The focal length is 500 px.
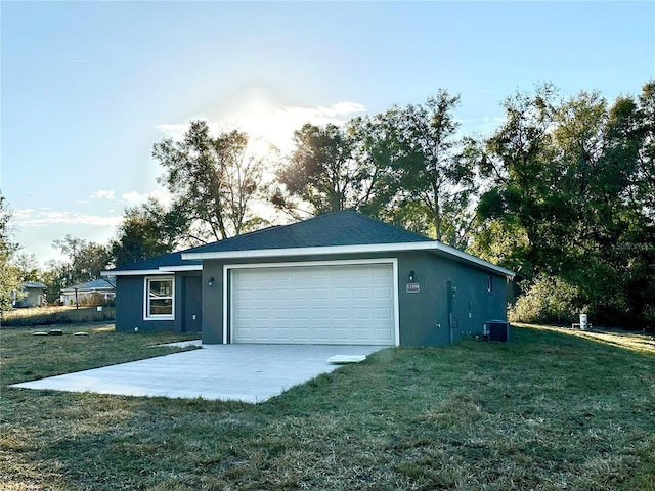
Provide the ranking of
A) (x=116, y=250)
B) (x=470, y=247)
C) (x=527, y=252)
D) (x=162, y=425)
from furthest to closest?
(x=116, y=250) → (x=470, y=247) → (x=527, y=252) → (x=162, y=425)

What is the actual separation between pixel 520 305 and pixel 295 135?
54.9 ft

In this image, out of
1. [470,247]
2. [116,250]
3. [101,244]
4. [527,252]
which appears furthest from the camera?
[101,244]

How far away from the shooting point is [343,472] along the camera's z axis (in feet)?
11.7

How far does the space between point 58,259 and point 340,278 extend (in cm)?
5721

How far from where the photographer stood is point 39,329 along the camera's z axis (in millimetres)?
19531

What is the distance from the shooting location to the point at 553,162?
24922mm

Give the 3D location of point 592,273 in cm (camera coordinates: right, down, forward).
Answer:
(1178, 125, 2242)

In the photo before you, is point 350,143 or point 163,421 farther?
point 350,143

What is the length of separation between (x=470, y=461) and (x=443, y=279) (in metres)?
8.46

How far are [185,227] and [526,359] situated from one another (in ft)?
84.8

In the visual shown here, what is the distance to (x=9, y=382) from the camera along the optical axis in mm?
7164

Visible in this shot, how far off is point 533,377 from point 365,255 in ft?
15.7

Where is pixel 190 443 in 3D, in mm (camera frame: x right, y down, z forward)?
(-1138, 1649, 4191)

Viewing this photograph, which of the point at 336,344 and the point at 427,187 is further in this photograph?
the point at 427,187

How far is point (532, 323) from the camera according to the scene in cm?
2272

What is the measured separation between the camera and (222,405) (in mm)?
5512

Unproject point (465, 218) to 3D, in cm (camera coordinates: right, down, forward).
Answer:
(840, -165, 3070)

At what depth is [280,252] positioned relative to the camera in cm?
1149

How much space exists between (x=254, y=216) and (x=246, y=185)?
213cm

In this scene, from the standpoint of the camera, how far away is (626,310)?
21797 millimetres

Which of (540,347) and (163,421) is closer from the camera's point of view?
(163,421)

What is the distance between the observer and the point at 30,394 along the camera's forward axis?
626cm
